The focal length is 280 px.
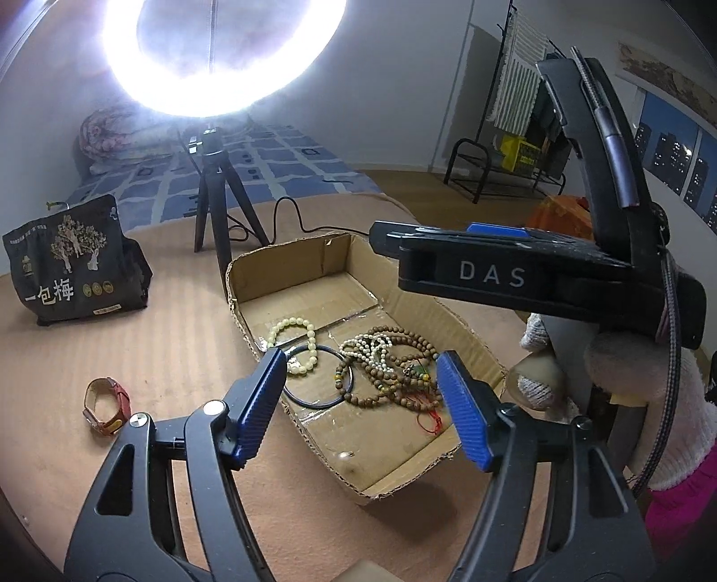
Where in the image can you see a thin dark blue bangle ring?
[321, 378]

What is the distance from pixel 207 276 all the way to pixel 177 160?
0.690 meters

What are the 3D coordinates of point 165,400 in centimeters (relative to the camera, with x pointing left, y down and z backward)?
(18.6, 11.3, -19.9)

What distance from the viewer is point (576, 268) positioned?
0.204ft

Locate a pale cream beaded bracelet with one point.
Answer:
[294, 345]

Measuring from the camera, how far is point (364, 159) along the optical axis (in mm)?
1752

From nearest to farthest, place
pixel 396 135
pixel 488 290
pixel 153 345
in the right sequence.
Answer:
pixel 488 290
pixel 153 345
pixel 396 135

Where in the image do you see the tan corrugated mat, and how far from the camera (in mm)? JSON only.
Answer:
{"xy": [135, 349], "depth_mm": 227}

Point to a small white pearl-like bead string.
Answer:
(372, 352)

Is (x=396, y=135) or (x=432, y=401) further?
(x=396, y=135)

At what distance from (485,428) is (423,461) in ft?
0.485

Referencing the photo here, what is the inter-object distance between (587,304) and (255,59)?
31.1cm

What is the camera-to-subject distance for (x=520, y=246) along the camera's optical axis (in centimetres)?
7.2

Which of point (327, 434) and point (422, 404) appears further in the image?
point (422, 404)

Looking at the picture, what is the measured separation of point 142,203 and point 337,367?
595 mm

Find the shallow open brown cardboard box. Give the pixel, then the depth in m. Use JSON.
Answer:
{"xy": [251, 287], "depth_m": 0.303}

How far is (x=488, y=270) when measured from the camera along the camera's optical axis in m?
0.076

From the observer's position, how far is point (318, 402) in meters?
0.231

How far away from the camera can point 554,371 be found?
0.335 ft

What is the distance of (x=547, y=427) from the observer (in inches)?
2.45

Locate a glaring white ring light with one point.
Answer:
(220, 58)

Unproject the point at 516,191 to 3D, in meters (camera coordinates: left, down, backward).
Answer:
(-1.464, -0.853, -2.192)

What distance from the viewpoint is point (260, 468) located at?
17.8 centimetres
